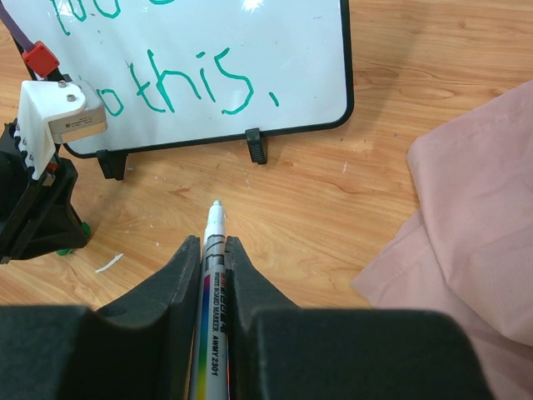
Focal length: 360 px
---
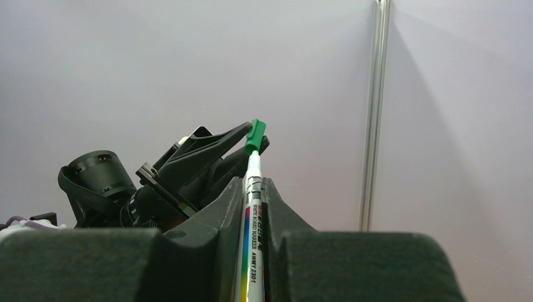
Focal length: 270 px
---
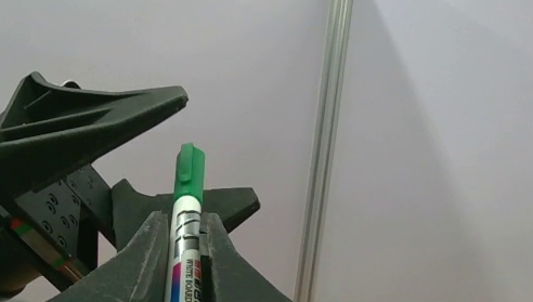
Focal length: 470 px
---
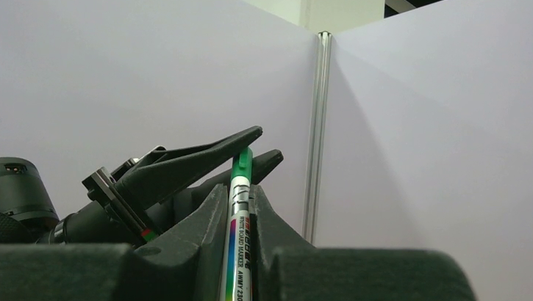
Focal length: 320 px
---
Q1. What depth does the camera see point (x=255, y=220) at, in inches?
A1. 4.0 inches.

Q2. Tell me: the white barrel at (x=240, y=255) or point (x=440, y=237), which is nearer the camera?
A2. The white barrel at (x=240, y=255).

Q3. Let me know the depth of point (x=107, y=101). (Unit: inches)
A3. 24.1 inches.

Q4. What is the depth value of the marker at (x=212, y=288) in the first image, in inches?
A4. 4.3 inches.

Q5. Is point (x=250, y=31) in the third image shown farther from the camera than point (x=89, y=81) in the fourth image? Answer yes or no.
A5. Yes.

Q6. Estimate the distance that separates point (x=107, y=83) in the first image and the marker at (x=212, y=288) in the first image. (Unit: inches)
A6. 11.2 inches.

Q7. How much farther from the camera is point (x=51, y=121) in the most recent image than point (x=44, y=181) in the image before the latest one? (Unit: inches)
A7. 15.0 inches.

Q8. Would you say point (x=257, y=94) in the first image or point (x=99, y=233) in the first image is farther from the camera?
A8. Point (x=99, y=233) in the first image.

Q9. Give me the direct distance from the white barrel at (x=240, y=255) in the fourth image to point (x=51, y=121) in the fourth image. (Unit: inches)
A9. 23.9 inches.

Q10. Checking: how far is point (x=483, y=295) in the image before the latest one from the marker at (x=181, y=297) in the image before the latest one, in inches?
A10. 28.8 inches.

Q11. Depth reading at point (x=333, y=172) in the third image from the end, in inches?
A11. 33.7 inches.

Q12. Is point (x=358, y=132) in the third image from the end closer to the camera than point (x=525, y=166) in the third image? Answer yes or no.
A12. No.

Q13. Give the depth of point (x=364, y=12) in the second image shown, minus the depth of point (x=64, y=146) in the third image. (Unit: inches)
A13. 25.7 inches.

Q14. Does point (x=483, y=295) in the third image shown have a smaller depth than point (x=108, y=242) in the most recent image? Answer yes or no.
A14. No.

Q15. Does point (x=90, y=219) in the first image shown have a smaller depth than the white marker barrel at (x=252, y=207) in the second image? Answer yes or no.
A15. No.

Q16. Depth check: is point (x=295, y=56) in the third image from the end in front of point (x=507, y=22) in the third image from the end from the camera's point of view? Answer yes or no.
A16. No.

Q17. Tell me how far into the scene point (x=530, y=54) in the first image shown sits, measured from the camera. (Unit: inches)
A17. 12.9 inches.

